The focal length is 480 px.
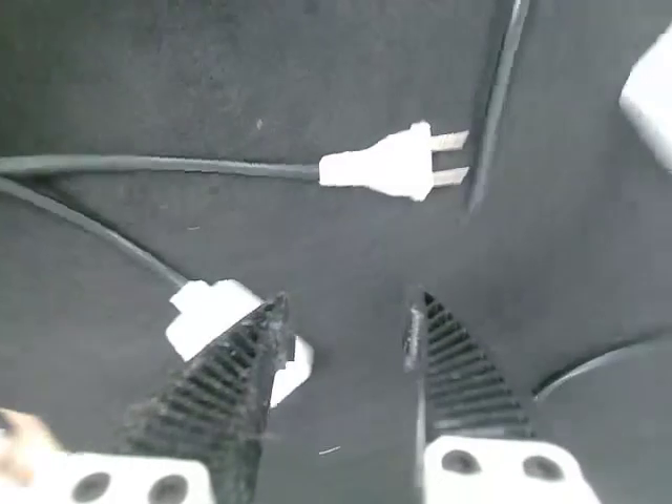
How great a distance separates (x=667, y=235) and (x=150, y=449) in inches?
9.02

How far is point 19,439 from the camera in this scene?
0.670 ft

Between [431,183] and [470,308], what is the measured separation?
0.062 m

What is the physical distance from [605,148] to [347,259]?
115 millimetres

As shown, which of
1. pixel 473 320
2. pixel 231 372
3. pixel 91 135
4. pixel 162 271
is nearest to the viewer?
pixel 231 372

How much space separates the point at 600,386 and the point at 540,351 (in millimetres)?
44

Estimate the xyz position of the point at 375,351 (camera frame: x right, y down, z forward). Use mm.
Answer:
(21, 48, 214)

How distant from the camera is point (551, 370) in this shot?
0.763ft

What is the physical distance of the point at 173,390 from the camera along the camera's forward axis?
94 millimetres

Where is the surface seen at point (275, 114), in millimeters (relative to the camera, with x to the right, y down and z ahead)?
(-20, -47, 173)

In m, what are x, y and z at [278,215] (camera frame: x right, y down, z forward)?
(-0.020, -0.011, 0.186)

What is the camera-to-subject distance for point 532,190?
198 millimetres

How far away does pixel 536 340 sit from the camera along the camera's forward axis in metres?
0.225

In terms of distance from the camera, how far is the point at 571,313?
0.222 metres

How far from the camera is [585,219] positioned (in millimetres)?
206

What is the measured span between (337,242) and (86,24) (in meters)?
0.115

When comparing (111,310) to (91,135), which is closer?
(91,135)

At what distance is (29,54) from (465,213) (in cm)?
16.7

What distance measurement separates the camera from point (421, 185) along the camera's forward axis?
0.618ft

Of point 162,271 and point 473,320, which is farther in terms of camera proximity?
point 473,320

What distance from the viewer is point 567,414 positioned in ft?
0.801

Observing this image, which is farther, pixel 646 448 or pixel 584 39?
pixel 646 448

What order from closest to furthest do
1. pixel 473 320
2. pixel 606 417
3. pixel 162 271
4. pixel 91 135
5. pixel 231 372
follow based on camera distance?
1. pixel 231 372
2. pixel 91 135
3. pixel 162 271
4. pixel 473 320
5. pixel 606 417
